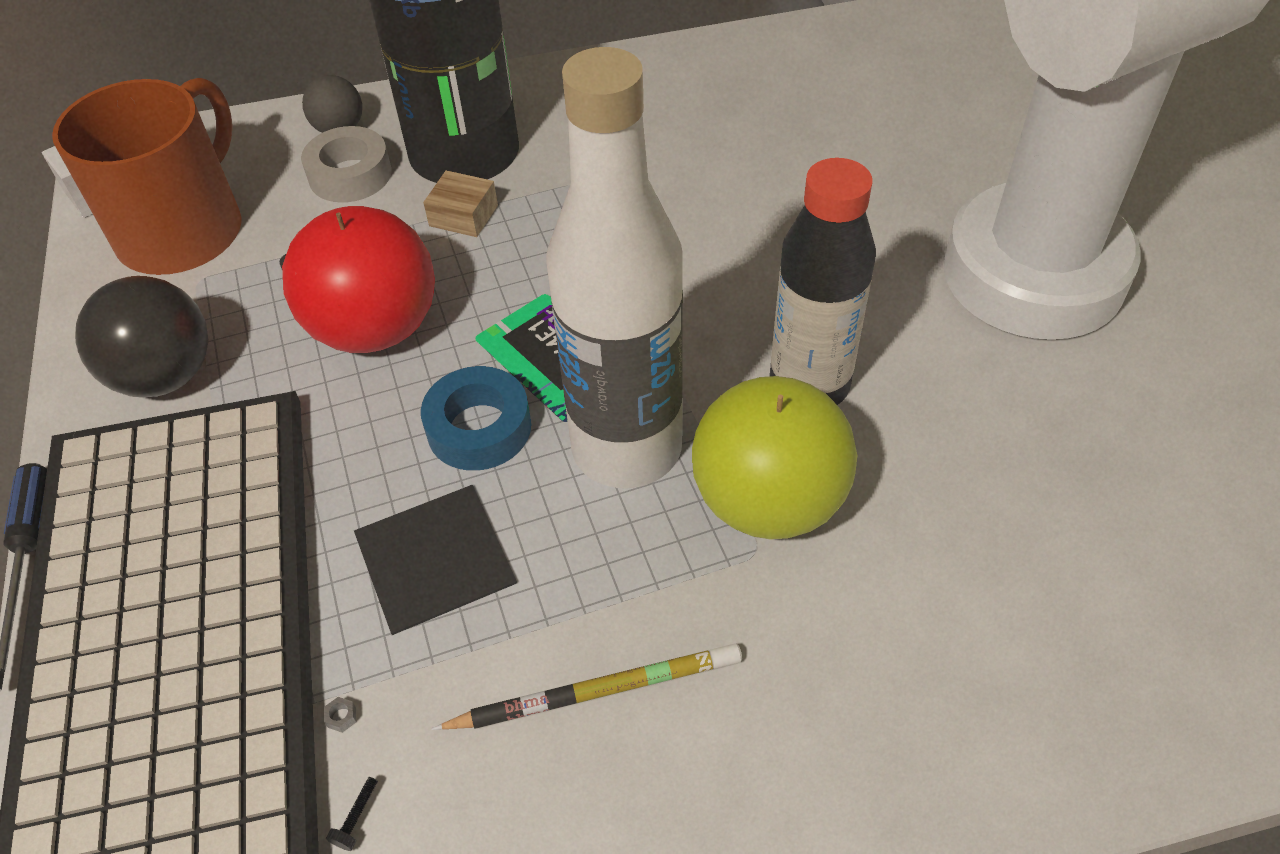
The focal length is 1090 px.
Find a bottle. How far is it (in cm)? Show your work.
Pixel: (825, 279)
Endpoints: (780, 270), (869, 286)
Apparent span = sqrt((869 - 780)^2 + (286 - 270)^2) = 90 px
Actual span: about 4.3 cm
Depth = focal length * actual span / apparent span = 1090 * 4.3 / 90 = 52.1 cm
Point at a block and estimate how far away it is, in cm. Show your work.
Pixel: (461, 203)
Endpoints: (427, 196), (493, 210)
Apparent span = sqrt((493 - 427)^2 + (210 - 196)^2) = 67 px
Actual span: about 4.1 cm
Depth = focal length * actual span / apparent span = 1090 * 4.1 / 67 = 66.7 cm
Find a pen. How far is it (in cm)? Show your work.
Pixel: (595, 688)
Endpoints: (432, 729), (740, 652)
Apparent span = sqrt((740 - 432)^2 + (729 - 652)^2) = 317 px
Actual span: about 14.4 cm
Depth = focal length * actual span / apparent span = 1090 * 14.4 / 317 = 49.5 cm
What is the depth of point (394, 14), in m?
0.629
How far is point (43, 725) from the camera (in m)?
0.481
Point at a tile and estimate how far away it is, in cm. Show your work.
Pixel: (433, 559)
Endpoints: (373, 582), (494, 532)
Apparent span = sqrt((494 - 373)^2 + (582 - 532)^2) = 131 px
Actual span: about 6.4 cm
Depth = focal length * actual span / apparent span = 1090 * 6.4 / 131 = 53.3 cm
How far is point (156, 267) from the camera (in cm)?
67.4
